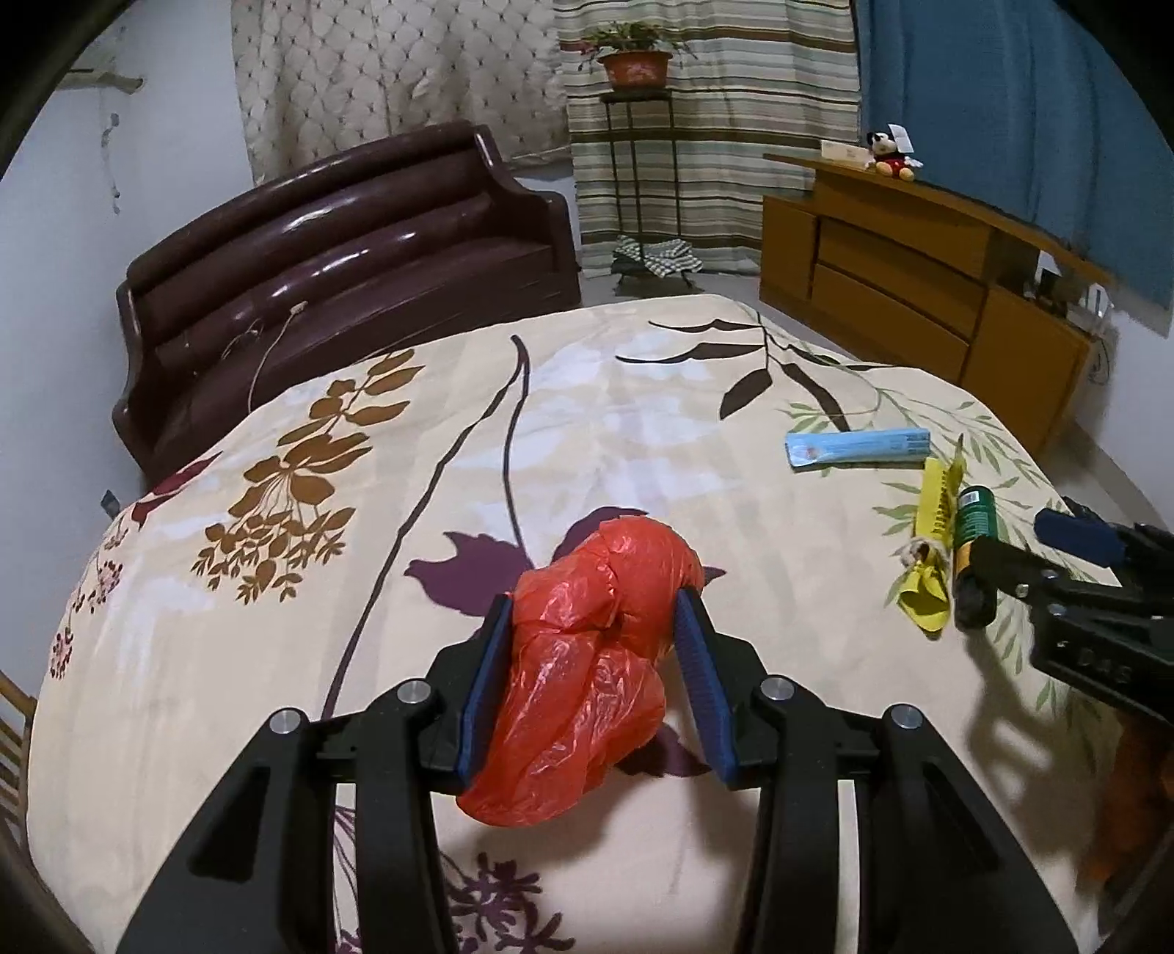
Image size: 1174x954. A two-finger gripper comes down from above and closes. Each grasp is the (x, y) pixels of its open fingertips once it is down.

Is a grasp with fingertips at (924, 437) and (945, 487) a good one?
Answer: No

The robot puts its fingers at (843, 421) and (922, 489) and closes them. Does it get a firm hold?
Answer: No

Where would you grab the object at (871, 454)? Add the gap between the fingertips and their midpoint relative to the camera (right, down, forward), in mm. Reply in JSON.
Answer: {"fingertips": [[845, 428], [863, 480]], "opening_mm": 43, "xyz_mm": [140, -22, 213]}

